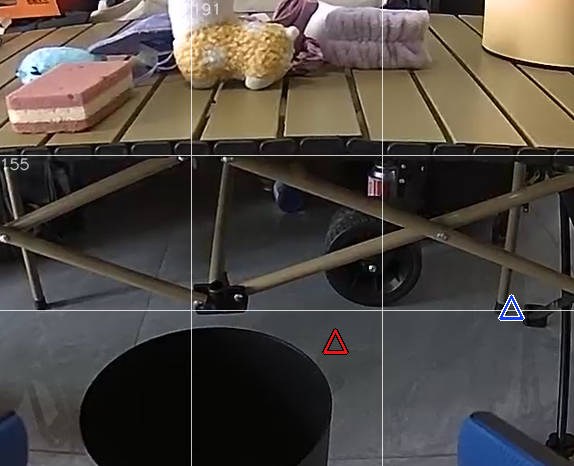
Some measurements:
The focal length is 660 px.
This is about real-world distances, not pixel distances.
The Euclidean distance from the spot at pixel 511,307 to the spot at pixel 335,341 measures 331 millimeters.
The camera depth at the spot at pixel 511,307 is 1129 millimeters.
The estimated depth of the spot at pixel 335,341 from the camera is 1061 millimeters.
